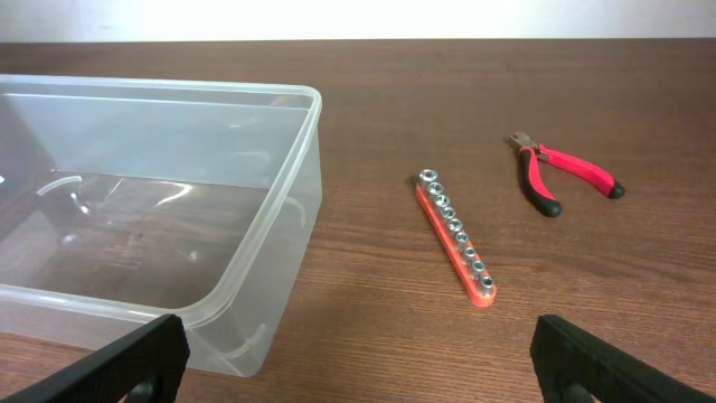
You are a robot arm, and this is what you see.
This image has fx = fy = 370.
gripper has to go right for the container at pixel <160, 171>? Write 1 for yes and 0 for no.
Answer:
0
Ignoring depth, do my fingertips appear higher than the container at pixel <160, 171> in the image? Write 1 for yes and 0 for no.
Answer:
0
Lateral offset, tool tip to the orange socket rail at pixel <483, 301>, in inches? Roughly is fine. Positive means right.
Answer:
+3
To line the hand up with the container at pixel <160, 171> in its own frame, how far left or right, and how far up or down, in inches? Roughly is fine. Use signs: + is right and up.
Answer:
(-8, -2)
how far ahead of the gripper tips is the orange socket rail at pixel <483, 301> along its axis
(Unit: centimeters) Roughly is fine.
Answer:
12
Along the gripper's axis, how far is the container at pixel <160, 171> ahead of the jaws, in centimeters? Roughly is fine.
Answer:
26
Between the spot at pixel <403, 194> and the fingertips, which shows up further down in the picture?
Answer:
the fingertips
